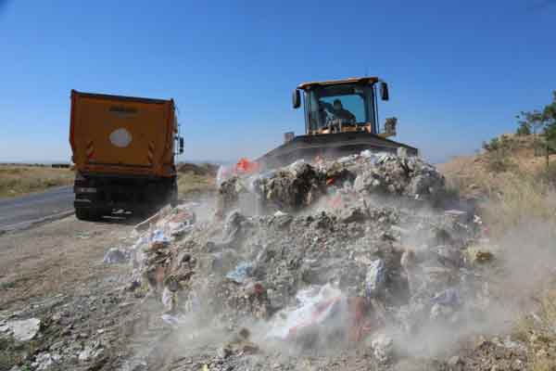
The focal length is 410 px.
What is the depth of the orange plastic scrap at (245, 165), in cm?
676.6
